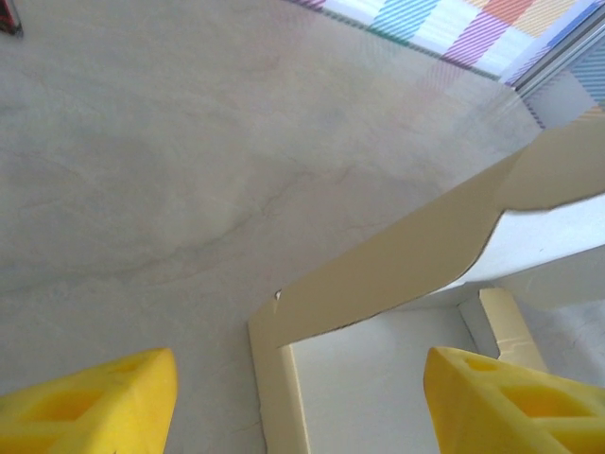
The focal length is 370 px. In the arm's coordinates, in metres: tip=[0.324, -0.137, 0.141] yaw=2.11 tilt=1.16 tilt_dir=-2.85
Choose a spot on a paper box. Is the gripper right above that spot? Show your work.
Paper box: pixel (345, 336)
Where the gripper would land: (179, 432)
Error right in the image ≈ 0.099 m
Error up in the image ≈ 0.063 m
Image right, in the arm's axes = (cos(yaw), sin(yaw)) = (cos(2.11), sin(2.11)) = (-0.513, 0.858)
Image up, in the arm's axes = (-sin(yaw), cos(yaw)) = (-0.858, -0.513)
Move = error right · image right + error up · image up = 0.099 · (-0.513, 0.858) + 0.063 · (-0.858, -0.513) = (-0.105, 0.053) m
Goal = tip + move = (0.324, -0.137) + (-0.105, 0.053) = (0.219, -0.084) m
Length of the move = √((-0.105)² + 0.053²) = 0.118 m
Lined up (within 0.02 m)? 0.118 ≥ 0.02, so no
